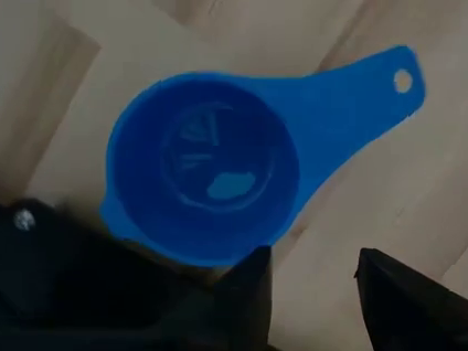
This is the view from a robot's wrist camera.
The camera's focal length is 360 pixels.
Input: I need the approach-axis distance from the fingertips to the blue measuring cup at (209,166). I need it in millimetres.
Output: Looks like 89 mm.
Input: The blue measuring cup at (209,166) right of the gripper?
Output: No
